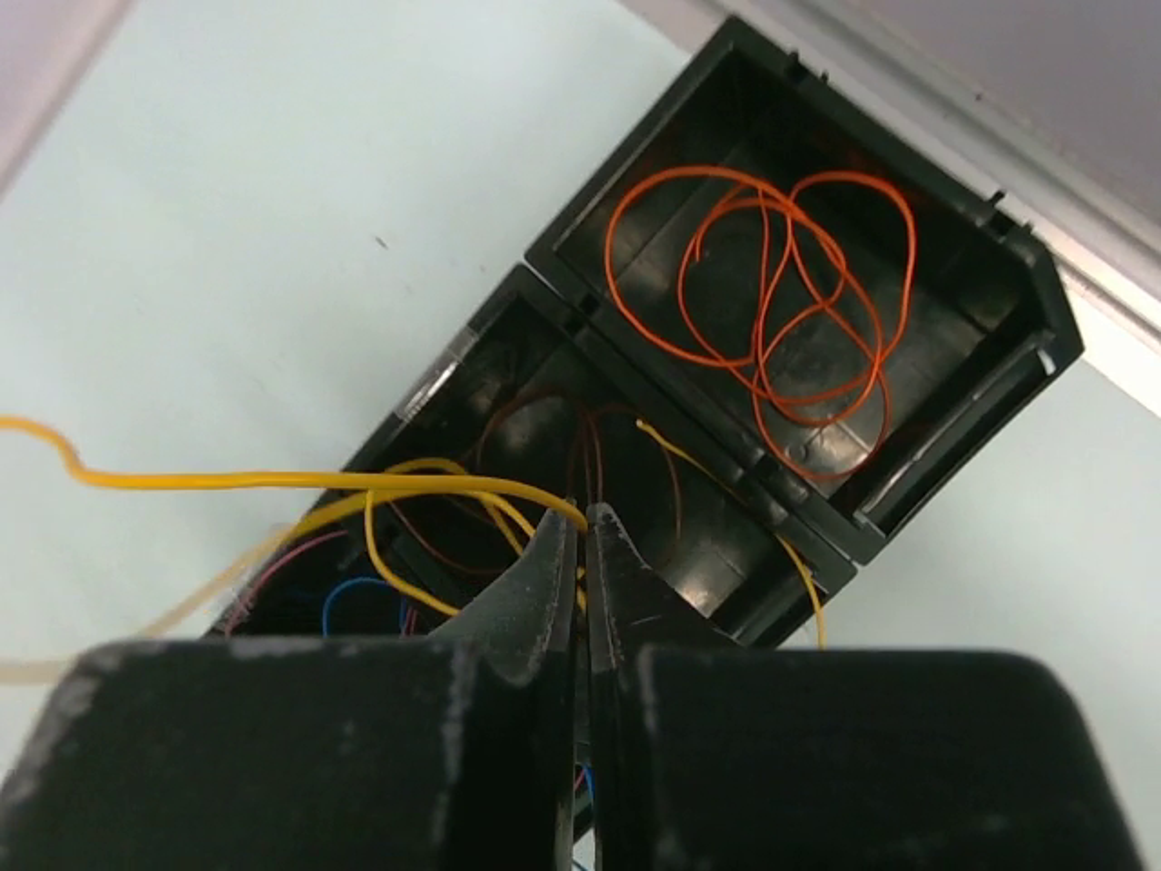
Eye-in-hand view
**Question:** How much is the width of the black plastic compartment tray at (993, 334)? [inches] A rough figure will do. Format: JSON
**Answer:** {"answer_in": 5}

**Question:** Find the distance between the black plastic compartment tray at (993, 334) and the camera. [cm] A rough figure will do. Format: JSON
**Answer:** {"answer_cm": 29}

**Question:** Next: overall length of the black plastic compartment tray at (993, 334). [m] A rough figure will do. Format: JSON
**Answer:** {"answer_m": 0.18}

